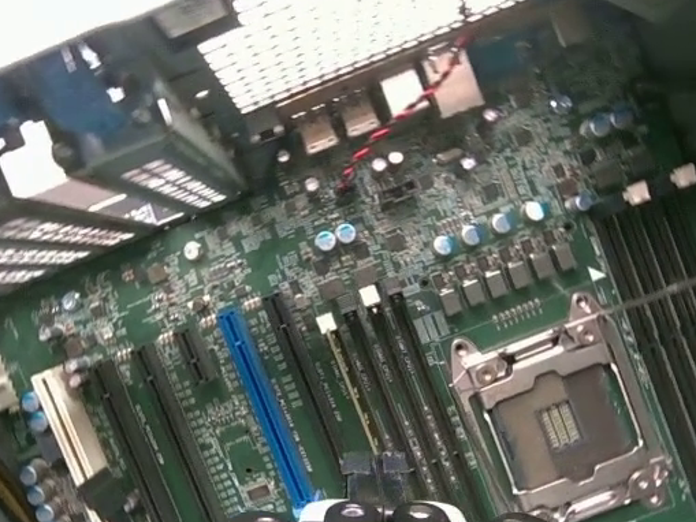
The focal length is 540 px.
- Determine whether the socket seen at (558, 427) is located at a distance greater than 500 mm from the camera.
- no
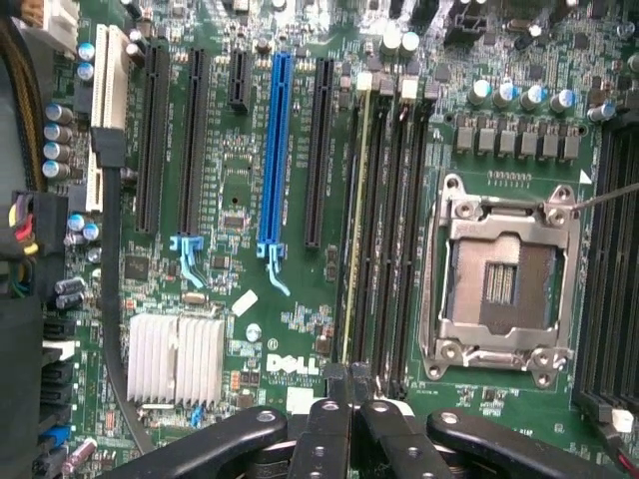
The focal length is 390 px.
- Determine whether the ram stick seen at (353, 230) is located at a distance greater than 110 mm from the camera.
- yes
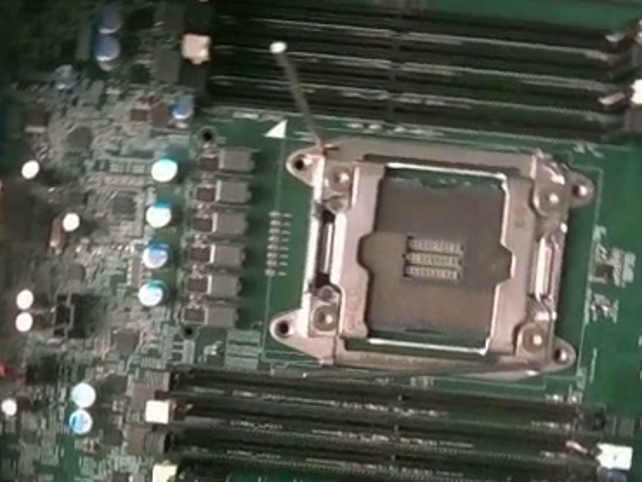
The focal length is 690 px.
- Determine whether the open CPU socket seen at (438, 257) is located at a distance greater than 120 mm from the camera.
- yes
